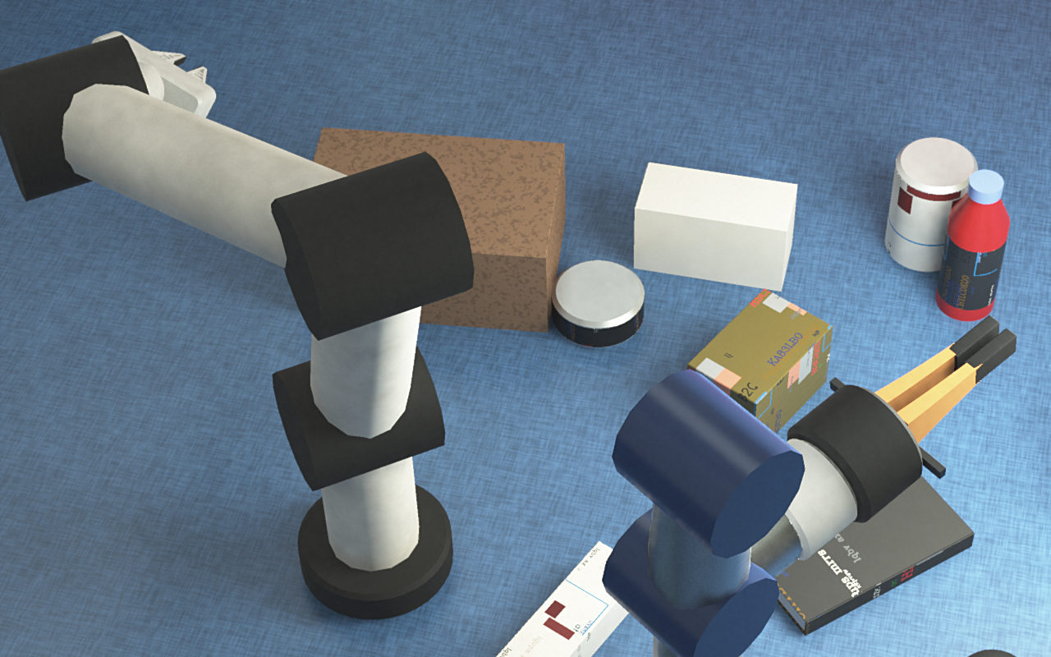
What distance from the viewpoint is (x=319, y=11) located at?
2309 mm

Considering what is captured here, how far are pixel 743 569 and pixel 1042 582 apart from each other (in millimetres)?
552

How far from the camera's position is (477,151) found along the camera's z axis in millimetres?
2011

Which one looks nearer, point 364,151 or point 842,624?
point 842,624

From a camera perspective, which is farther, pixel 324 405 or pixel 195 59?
pixel 195 59

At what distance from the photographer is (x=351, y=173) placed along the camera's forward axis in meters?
1.995

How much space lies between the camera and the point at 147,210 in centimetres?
211.2

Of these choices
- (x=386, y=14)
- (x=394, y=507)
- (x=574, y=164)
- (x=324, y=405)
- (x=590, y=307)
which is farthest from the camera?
(x=386, y=14)

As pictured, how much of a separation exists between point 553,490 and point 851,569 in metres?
0.265

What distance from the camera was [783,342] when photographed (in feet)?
6.153

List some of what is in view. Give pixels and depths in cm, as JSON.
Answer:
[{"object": "bottle", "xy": [974, 250], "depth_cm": 191.9}]

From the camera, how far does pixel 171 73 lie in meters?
1.770

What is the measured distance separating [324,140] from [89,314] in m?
0.273

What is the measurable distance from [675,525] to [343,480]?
43.7 cm

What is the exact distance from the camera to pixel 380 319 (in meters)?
1.425

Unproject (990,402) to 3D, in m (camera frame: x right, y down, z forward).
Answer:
(0.413, 0.065, 1.922)

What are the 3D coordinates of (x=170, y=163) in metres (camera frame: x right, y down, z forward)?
(-0.246, -0.114, 1.500)

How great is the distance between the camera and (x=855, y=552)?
1792mm
